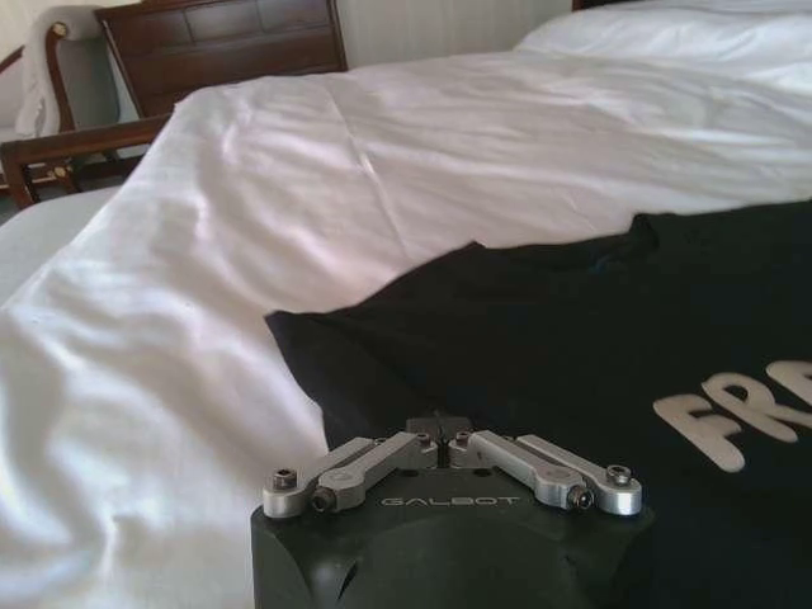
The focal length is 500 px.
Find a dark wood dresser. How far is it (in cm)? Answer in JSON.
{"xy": [175, 47], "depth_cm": 253.8}
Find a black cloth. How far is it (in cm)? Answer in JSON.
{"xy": [560, 343], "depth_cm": 31.6}
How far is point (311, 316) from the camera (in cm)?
34.9
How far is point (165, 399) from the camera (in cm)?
30.3
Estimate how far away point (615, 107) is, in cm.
74.1
